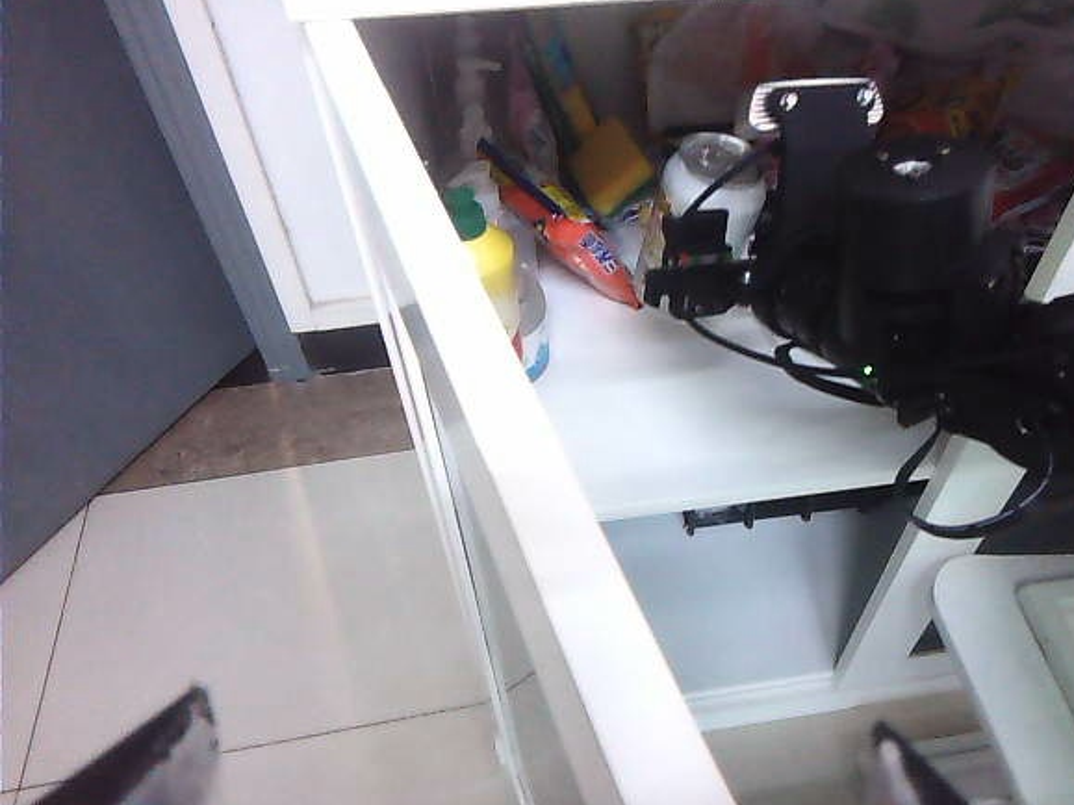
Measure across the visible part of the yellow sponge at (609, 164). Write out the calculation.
Physical size: about 7.2 cm
Edges: (581, 186), (636, 145)
Apparent size = sqrt((636 - 581)^2 + (186 - 145)^2) = 69 px
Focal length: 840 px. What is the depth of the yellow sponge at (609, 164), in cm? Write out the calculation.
Depth = focal length * physical size / apparent size = 840 * 7.2 / 69 = 87.7 cm
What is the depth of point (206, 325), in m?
1.37
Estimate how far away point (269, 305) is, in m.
1.38
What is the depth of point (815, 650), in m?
1.05
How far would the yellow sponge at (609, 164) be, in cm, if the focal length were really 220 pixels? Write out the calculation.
Depth = focal length * physical size / apparent size = 220 * 7.2 / 69 = 23.0 cm
